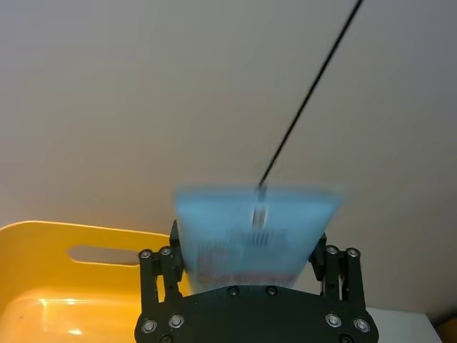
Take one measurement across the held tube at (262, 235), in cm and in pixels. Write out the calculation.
True size ~ 7.0 cm
Edge pixels: (180, 240), (322, 233)
Size in pixels = sqrt((322 - 180)**2 + (240 - 233)**2) = 142 px
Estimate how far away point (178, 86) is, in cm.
22.3
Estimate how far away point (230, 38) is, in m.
0.202
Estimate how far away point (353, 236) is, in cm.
35.4
